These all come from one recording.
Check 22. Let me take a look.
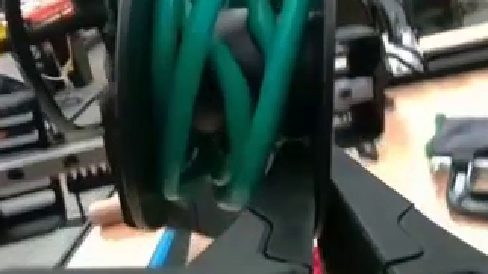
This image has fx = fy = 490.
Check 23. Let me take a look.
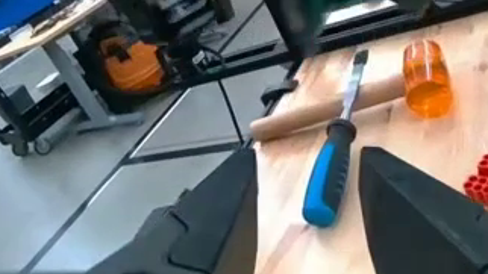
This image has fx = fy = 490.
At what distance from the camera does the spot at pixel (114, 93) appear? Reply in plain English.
In camera coordinates, the spot at pixel (114, 93) has a depth of 356.8 centimetres.
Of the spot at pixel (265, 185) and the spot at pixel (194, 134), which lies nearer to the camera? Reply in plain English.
Out of the spot at pixel (265, 185) and the spot at pixel (194, 134), closest to the camera is the spot at pixel (265, 185).
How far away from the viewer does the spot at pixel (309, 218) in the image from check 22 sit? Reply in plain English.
The camera is separated from the spot at pixel (309, 218) in the image from check 22 by 7.1 centimetres.
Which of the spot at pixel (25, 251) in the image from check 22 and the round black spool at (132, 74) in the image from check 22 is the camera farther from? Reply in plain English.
Given the spot at pixel (25, 251) in the image from check 22 and the round black spool at (132, 74) in the image from check 22, the farther one from the lens is the spot at pixel (25, 251) in the image from check 22.
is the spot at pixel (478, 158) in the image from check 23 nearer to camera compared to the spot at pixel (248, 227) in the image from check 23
No
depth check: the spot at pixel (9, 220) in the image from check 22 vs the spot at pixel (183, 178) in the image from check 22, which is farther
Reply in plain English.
Between the spot at pixel (183, 178) in the image from check 22 and the spot at pixel (9, 220) in the image from check 22, the one that lies farther from the camera is the spot at pixel (9, 220) in the image from check 22.
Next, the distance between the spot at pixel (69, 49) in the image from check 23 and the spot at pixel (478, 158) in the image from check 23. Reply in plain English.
The spot at pixel (69, 49) in the image from check 23 and the spot at pixel (478, 158) in the image from check 23 sit about 336.9 centimetres from each other.
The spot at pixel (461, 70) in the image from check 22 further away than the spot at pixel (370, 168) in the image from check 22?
Yes
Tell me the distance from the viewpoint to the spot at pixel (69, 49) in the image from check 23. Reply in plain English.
The distance between the lens and the spot at pixel (69, 49) in the image from check 23 is 341.6 centimetres.
